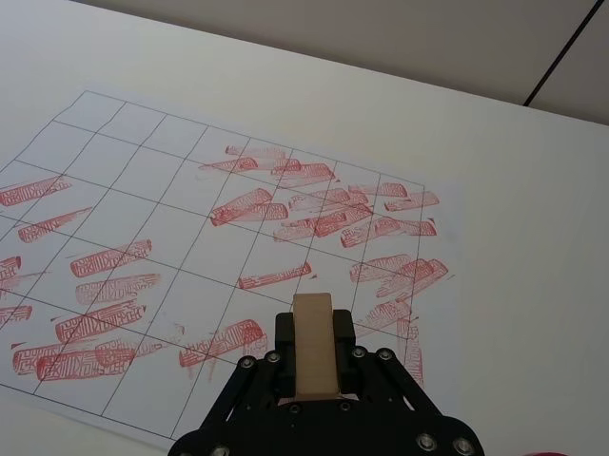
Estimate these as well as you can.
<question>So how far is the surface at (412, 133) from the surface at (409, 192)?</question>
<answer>0.063m.</answer>
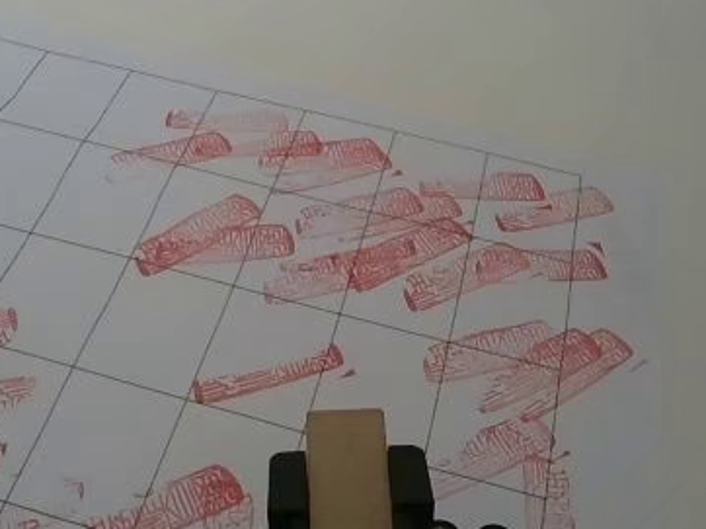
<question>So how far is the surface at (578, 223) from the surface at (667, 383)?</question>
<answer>0.059m.</answer>
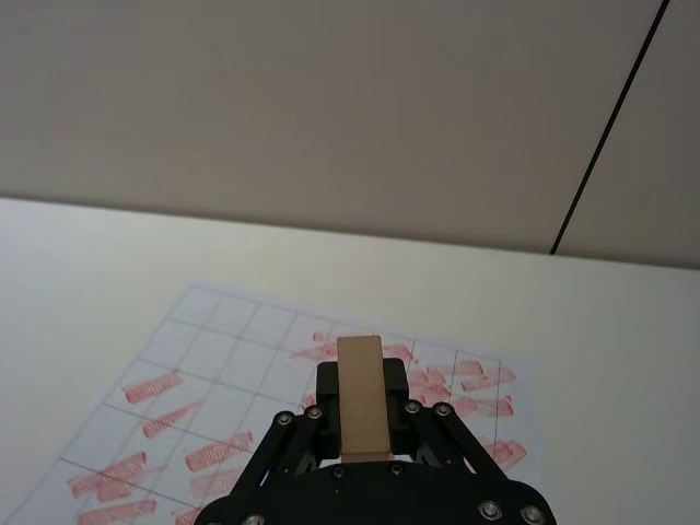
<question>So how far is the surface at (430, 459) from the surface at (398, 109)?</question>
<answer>0.293m.</answer>
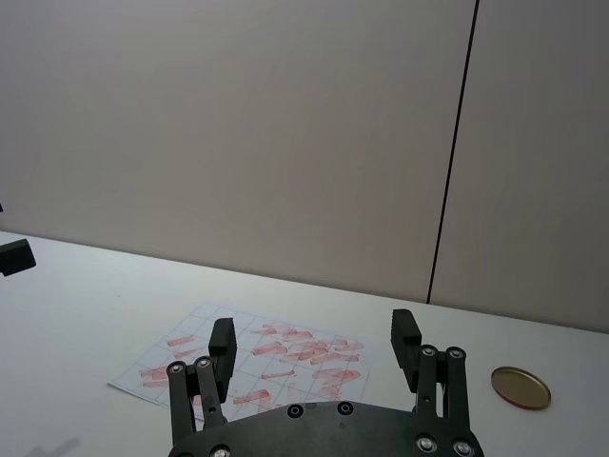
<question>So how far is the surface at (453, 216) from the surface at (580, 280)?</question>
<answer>0.213m.</answer>
